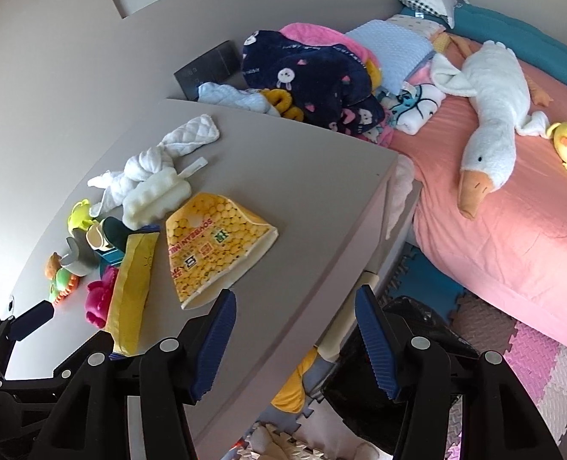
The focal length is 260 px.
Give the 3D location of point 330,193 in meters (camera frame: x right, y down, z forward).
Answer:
(0.044, -0.034, 0.241)

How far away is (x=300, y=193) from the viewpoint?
0.820ft

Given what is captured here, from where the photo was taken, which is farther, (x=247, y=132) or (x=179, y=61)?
(x=179, y=61)

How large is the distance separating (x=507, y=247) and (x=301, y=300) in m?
0.647

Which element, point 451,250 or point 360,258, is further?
point 451,250

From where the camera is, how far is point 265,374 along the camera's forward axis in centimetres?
20.0

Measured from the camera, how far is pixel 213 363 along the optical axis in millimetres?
85

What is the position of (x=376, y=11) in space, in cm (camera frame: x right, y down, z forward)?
(45.6, -110.7, 91.3)

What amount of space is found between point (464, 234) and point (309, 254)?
0.598 meters

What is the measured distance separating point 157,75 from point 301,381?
0.970 m

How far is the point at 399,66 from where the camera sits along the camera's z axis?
22.89 inches

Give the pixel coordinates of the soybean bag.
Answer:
(214, 248)

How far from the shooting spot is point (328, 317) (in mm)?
316

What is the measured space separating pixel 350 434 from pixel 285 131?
910 millimetres

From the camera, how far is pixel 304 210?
0.239 m

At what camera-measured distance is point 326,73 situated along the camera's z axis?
16.46 inches

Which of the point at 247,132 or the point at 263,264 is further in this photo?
the point at 247,132

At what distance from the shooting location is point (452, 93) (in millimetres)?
591
